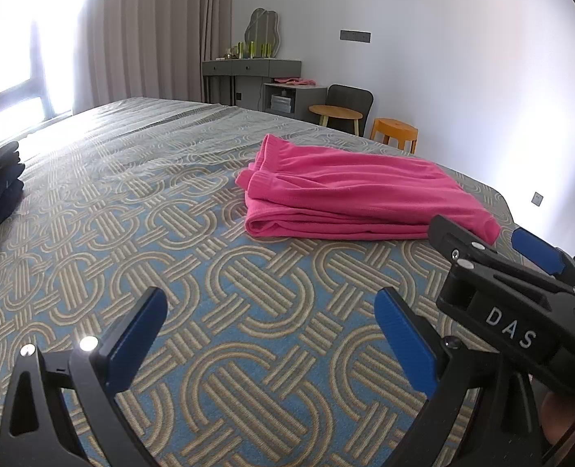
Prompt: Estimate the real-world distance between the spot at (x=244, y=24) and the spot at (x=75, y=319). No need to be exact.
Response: 296 centimetres.

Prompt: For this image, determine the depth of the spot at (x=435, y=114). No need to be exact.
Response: 144 centimetres.

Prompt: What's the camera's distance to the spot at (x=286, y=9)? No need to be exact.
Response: 166 centimetres.

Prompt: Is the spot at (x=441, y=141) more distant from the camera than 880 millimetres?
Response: Yes.

